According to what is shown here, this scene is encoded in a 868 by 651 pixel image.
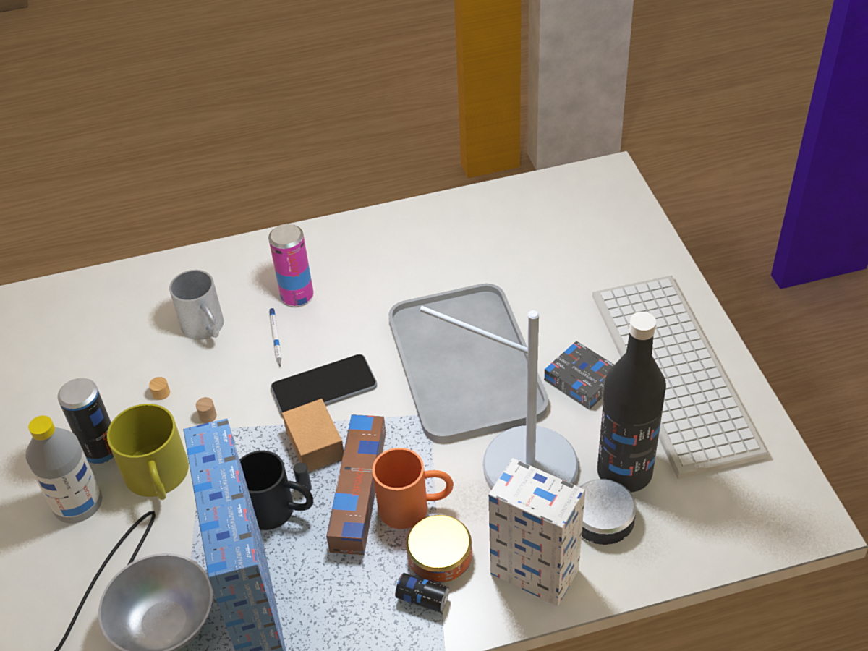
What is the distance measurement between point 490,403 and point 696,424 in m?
0.292

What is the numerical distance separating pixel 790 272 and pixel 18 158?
2022 mm

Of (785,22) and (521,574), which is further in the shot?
(785,22)

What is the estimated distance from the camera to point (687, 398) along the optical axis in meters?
1.674

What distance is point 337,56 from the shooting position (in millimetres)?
3430

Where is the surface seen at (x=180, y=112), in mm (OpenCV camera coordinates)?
(-706, -593, 3285)

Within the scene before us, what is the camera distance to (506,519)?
140.2 cm

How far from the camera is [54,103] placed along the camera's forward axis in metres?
3.341

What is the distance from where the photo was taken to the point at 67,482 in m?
1.539

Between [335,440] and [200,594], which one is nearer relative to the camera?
[200,594]

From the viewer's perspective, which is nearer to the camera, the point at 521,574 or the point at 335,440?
the point at 521,574

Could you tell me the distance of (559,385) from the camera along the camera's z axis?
170.8 centimetres

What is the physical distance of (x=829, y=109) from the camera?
2.343 m

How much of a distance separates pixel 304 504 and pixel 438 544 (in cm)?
18.9

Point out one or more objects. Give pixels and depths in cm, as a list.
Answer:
- can [439, 548]: 150.5 cm
- bottle [632, 410]: 146.2 cm

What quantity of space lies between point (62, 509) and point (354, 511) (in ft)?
1.291

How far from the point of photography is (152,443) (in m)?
1.678

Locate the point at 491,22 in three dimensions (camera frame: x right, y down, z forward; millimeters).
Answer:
(132, -696, 2712)
